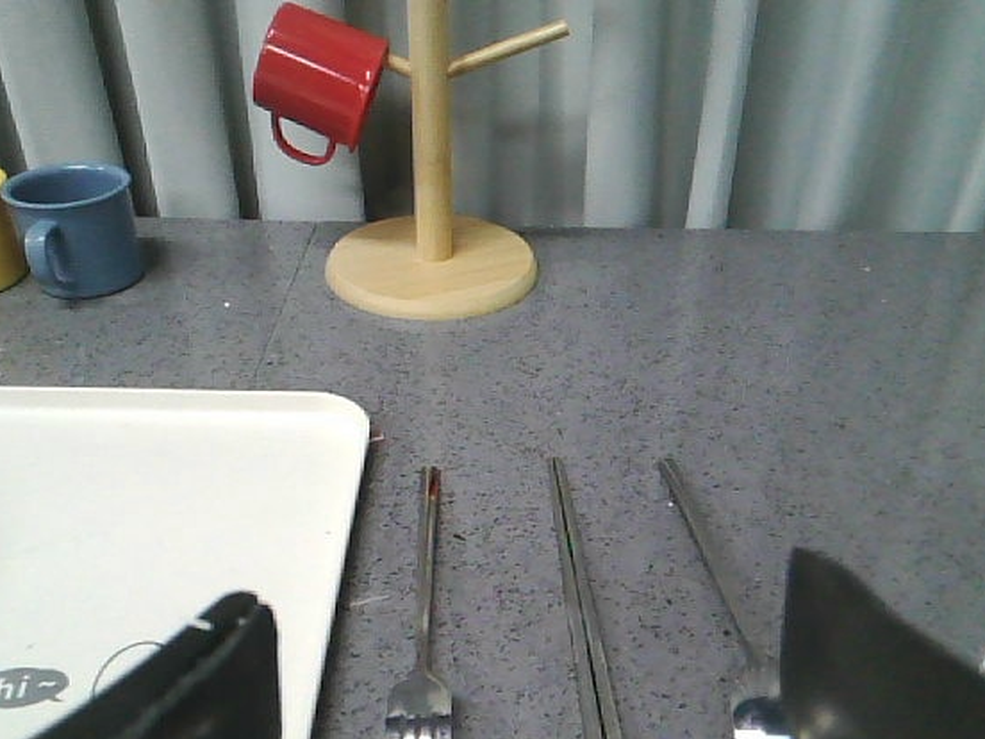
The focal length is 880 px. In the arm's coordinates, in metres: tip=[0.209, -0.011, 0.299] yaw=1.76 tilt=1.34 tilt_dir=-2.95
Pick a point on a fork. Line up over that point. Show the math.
Fork: at (420, 709)
Going straight down, the gripper lands: below the image
Offset right in the image ≈ -0.045 m
Offset up in the image ≈ 0.133 m
Image right, in the arm's axes = (cos(yaw), sin(yaw)) = (cos(1.76), sin(1.76)) = (-0.188, 0.982)
Image up, in the arm's axes = (-sin(yaw), cos(yaw)) = (-0.982, -0.188)
Move = offset right · image right + offset up · image up = -0.045 · (-0.188, 0.982) + 0.133 · (-0.982, -0.188) = (-0.122, -0.069) m
Goal = tip + move = (0.209, -0.011) + (-0.122, -0.069) = (0.087, -0.080) m
Length of the move = √((-0.122)² + (-0.069)²) = 0.140 m
Already lined up (within 0.02 m)? 0.140 ≥ 0.02, so no
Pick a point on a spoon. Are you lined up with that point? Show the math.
Spoon: at (761, 727)
Going straight down, the gripper lands: below the image
Offset right in the image ≈ 0.082 m
Offset up in the image ≈ 0.128 m
Image right, in the arm's axes = (cos(yaw), sin(yaw)) = (cos(1.76), sin(1.76)) = (-0.188, 0.982)
Image up, in the arm's axes = (-sin(yaw), cos(yaw)) = (-0.982, -0.188)
Move = offset right · image right + offset up · image up = 0.082 · (-0.188, 0.982) + 0.128 · (-0.982, -0.188) = (-0.141, 0.056) m
Goal = tip + move = (0.209, -0.011) + (-0.141, 0.056) = (0.068, 0.045) m
Length of the move = √((-0.141)² + 0.056²) = 0.152 m
Lined up (within 0.02 m)? 0.152 ≥ 0.02, so no
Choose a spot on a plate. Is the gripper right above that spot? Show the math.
Plate: at (115, 509)
Going straight down, the gripper lands: below the image
Offset right in the image ≈ -0.195 m
Offset up in the image ≈ 0.235 m
Image right, in the arm's axes = (cos(yaw), sin(yaw)) = (cos(1.76), sin(1.76)) = (-0.188, 0.982)
Image up, in the arm's axes = (-sin(yaw), cos(yaw)) = (-0.982, -0.188)
Move = offset right · image right + offset up · image up = -0.195 · (-0.188, 0.982) + 0.235 · (-0.982, -0.188) = (-0.194, -0.236) m
Goal = tip + move = (0.209, -0.011) + (-0.194, -0.236) = (0.015, -0.247) m
Length of the move = √((-0.194)² + (-0.236)²) = 0.306 m
Lined up (within 0.02 m)? 0.306 ≥ 0.02, so no
